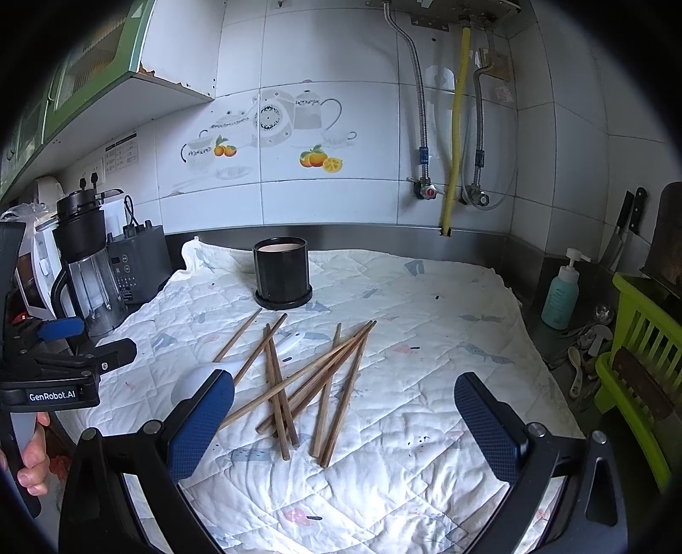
Question: which one closer to camera, the white plastic rice spoon at (192,379) or the spot at (244,285)?
Answer: The white plastic rice spoon at (192,379)

Question: Tell me: the white quilted cloth at (418,354) or the spot at (214,158), which is nearer the camera?
Answer: The white quilted cloth at (418,354)

Question: Tell me the distance from the viewpoint to the soap bottle at (561,294). Roughly is fine.
Answer: 371 mm

Question: If you measured straight from the soap bottle at (561,294) to the white plastic rice spoon at (192,379) with a ruler, what would you get? Roughly is fine.
Answer: 624 mm

Question: Which is closer to the camera if you compare the spot at (235,431) and the black cylindrical holder at (282,273)?
Answer: The spot at (235,431)

